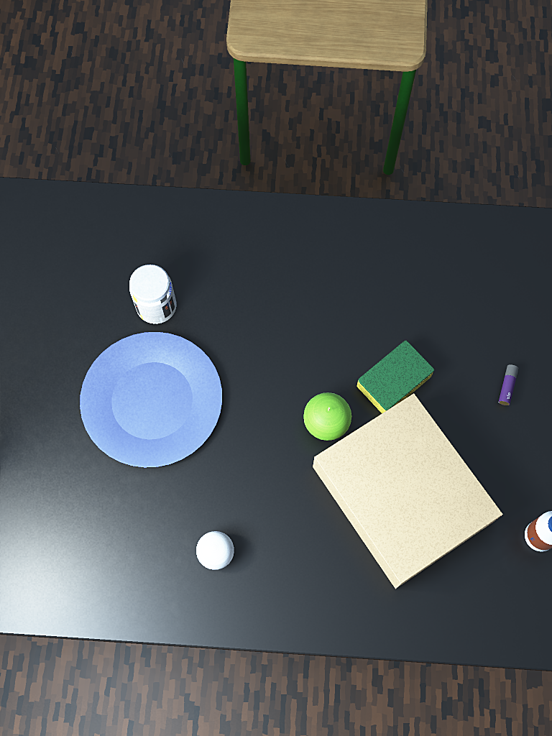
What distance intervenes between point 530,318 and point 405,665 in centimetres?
89.5

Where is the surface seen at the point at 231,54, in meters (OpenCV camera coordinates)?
(-0.097, -0.692, 2.050)

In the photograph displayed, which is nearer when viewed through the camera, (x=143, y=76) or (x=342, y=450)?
(x=342, y=450)

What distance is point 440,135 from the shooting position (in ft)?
8.193

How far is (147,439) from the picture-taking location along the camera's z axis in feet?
4.857

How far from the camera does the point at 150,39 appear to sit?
2602 millimetres

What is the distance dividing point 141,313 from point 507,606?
734 millimetres

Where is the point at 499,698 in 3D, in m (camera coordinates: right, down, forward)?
(0.486, 0.719, 2.019)

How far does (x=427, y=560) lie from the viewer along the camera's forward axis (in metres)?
1.354

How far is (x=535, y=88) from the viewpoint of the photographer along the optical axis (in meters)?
2.548

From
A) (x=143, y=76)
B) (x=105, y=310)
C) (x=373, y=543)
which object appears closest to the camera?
(x=373, y=543)

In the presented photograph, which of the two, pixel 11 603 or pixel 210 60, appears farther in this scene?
pixel 210 60

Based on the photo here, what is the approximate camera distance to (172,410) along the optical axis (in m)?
1.496

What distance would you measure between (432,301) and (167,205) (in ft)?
1.600

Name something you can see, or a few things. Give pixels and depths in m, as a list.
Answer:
- jar (152,294): 1.463 m
- plate (151,399): 1.503 m

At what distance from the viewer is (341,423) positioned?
1.431 m

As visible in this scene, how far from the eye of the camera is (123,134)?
8.193ft

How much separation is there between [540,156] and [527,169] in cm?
5.7
